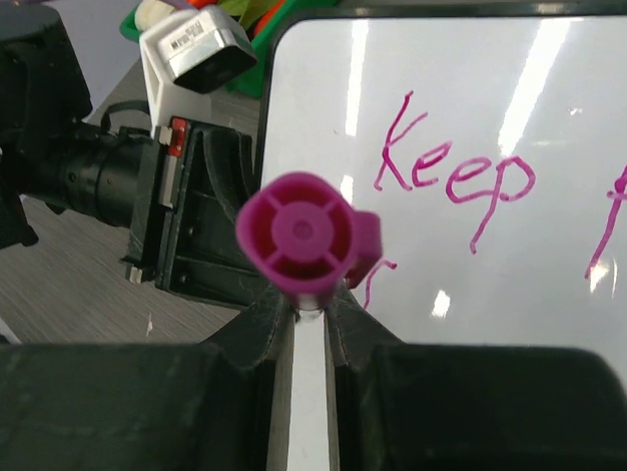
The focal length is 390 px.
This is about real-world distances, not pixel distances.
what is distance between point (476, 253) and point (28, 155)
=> 24.7 centimetres
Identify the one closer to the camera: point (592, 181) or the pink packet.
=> This photo doesn't show any pink packet.
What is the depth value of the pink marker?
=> 5.6 centimetres
